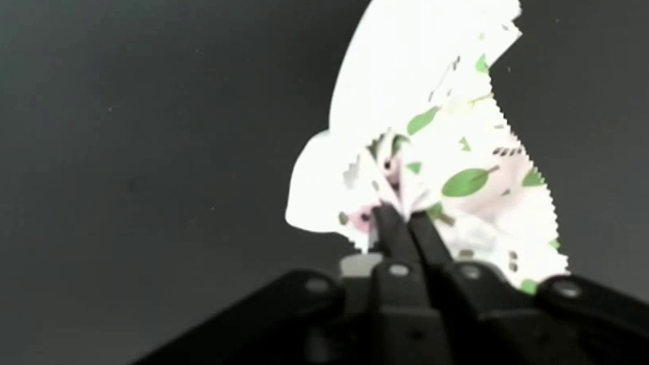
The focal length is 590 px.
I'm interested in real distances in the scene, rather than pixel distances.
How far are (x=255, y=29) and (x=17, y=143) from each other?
167mm

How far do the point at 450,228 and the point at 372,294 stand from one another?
0.214 feet

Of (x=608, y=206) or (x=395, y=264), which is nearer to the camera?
(x=395, y=264)

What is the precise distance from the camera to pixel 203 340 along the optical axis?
0.333 ft

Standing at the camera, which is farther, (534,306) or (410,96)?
(410,96)

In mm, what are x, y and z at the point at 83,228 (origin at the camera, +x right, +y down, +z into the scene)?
(-161, 31, 388)

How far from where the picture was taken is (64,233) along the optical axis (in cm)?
38.9

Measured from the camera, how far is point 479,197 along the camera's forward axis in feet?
0.592

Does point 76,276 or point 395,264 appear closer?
point 395,264

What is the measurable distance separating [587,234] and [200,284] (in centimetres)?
26.3

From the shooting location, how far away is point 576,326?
0.382 feet

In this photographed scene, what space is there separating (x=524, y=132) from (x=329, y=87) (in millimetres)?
121

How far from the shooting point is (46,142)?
358 mm

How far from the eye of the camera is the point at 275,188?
37.6 cm

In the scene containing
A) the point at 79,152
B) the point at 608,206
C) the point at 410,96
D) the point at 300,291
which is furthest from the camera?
the point at 608,206

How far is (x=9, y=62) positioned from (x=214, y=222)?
0.510 ft

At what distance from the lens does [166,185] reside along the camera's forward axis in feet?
1.226

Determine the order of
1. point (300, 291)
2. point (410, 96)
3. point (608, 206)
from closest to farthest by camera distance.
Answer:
point (300, 291) < point (410, 96) < point (608, 206)

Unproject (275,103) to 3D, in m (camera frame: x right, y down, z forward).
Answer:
(-0.030, -0.047, 0.348)

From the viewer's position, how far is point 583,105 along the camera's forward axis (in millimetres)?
354

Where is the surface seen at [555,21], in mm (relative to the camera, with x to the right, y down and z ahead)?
(126, -89, 330)

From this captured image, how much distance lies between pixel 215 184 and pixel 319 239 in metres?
0.078

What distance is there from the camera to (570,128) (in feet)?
1.183
